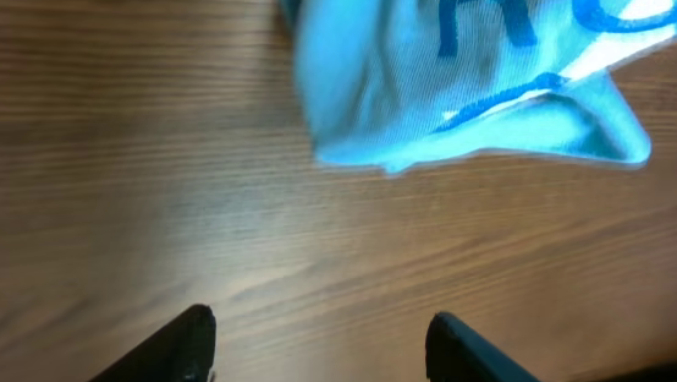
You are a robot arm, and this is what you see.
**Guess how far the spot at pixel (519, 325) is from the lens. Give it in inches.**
12.2 in

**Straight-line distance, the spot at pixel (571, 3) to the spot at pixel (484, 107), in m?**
0.031 m

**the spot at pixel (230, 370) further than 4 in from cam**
yes

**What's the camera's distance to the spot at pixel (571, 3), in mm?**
97 mm

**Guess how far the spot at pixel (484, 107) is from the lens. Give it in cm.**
11.2 cm

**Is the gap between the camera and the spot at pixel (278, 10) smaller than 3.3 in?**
no

